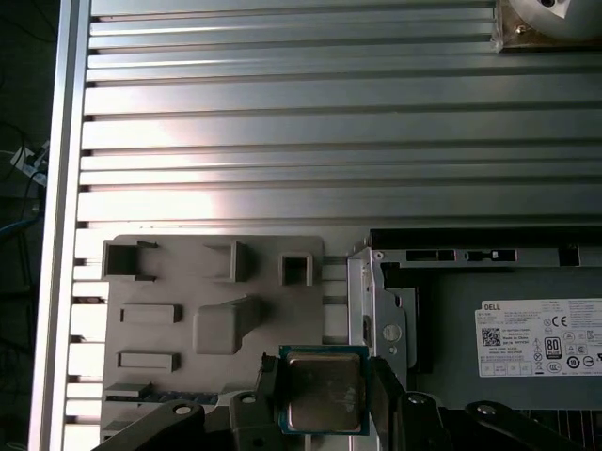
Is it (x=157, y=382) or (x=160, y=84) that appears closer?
(x=157, y=382)

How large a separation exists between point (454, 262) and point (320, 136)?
0.758 feet

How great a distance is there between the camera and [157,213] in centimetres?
39.4

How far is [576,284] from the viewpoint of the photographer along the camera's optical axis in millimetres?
211

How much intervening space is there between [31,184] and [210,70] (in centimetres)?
115.2

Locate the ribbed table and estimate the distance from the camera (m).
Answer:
[282,121], 0.398 m

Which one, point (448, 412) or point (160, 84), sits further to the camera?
point (160, 84)

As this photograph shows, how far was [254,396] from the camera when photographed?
110 millimetres

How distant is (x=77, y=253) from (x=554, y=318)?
16.72 inches

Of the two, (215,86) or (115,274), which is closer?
(115,274)

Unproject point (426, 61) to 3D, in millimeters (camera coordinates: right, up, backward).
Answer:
(135, 183, -399)

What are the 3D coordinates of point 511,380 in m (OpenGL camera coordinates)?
(0.118, -0.084, -0.208)

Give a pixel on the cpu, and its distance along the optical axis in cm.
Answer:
(324, 392), 14.9 cm

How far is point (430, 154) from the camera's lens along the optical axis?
1.267 feet

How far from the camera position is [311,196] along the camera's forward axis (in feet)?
1.270

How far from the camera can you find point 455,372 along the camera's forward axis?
0.209 m

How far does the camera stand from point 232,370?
0.364m

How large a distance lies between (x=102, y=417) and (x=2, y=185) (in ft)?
4.095

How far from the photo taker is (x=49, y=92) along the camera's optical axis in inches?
52.01
